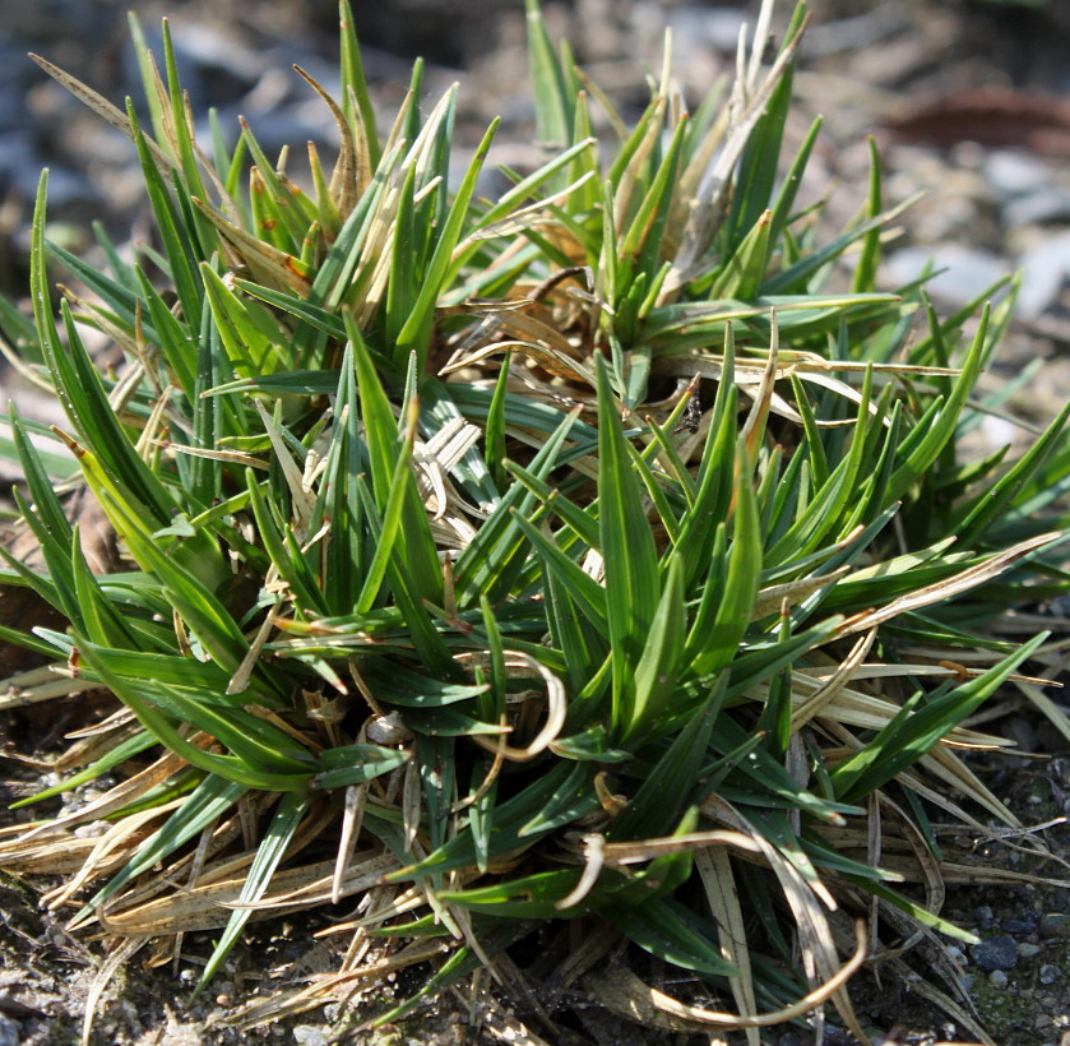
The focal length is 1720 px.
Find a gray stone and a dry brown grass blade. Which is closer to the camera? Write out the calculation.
Gray stone: at (950, 271), depth ≈ 33.2 cm
Dry brown grass blade: at (227, 897), depth ≈ 20.6 cm
Depths: 20.6 < 33.2
Closer to the camera: dry brown grass blade
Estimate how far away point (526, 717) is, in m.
0.208
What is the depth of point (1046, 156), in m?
0.381
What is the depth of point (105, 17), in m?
0.405
